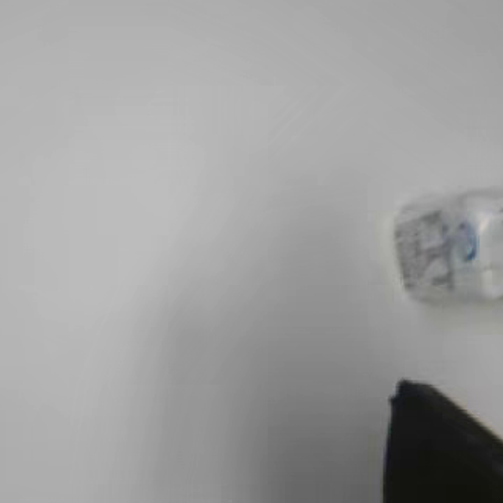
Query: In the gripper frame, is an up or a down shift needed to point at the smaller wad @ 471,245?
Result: Go down.
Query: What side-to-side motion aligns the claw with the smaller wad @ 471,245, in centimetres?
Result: For the smaller wad @ 471,245: 10.4 centimetres right.
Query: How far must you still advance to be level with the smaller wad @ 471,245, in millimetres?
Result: The smaller wad @ 471,245: 153 millimetres.
